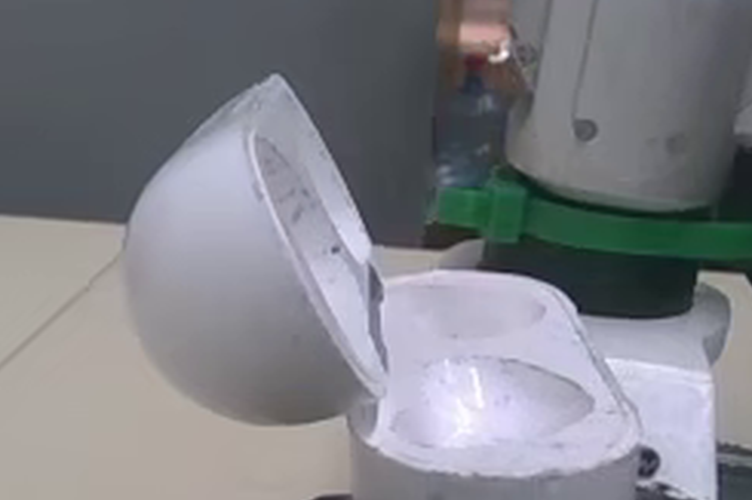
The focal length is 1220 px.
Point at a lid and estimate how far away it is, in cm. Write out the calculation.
Position in the image: (250, 262)
Opposite edges: (185, 145), (322, 419)
Size in pixels = √((322 − 185)² + (419 − 145)²) = 306 px
Real size ≈ 2.2 cm
Distance from the camera = focal length × real size ÷ size in pixels = 1220 × 2.2 ÷ 306 = 8.8 cm
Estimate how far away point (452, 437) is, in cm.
8.2
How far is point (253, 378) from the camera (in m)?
0.090
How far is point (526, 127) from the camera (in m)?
0.241
